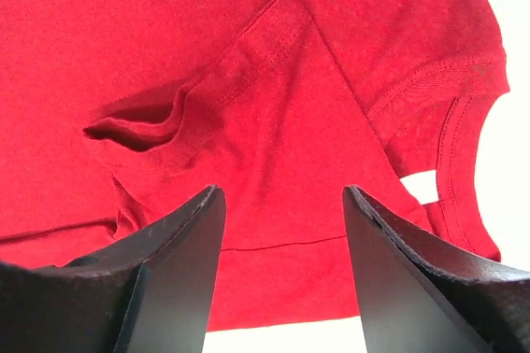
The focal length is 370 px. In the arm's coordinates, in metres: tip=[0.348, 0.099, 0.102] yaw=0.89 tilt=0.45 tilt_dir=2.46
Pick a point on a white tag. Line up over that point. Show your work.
White tag: at (421, 184)
Where the gripper would land: (284, 118)
Offset right in the image ≈ 0.096 m
Offset up in the image ≈ -0.052 m
Image right, in the arm's axes = (cos(yaw), sin(yaw)) = (cos(0.89), sin(0.89)) = (0.629, 0.777)
Image up, in the arm's axes = (-sin(yaw), cos(yaw)) = (-0.777, 0.629)
Move = offset right * image right + offset up * image up = 0.096 * (0.629, 0.777) + (-0.052) * (-0.777, 0.629) = (0.101, 0.042) m
Target = tip + move = (0.348, 0.099) + (0.101, 0.042) = (0.449, 0.141) m
Length of the move = sqrt(0.101^2 + 0.042^2) = 0.109 m
Lined up already (within 0.02 m)? 0.109 >= 0.02, so no
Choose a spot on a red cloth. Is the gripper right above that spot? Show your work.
Red cloth: at (134, 91)
Where the gripper would land: (284, 118)
Offset right in the image ≈ -0.091 m
Offset up in the image ≈ 0.017 m
Image right, in the arm's axes = (cos(yaw), sin(yaw)) = (cos(0.89), sin(0.89)) = (0.629, 0.777)
Image up, in the arm's axes = (-sin(yaw), cos(yaw)) = (-0.777, 0.629)
Move = offset right * image right + offset up * image up = -0.091 * (0.629, 0.777) + 0.017 * (-0.777, 0.629) = (-0.070, -0.060) m
Target = tip + move = (0.348, 0.099) + (-0.070, -0.060) = (0.278, 0.039) m
Length of the move = sqrt((-0.070)^2 + (-0.060)^2) = 0.092 m
Lined up (within 0.02 m)? 0.092 >= 0.02, so no
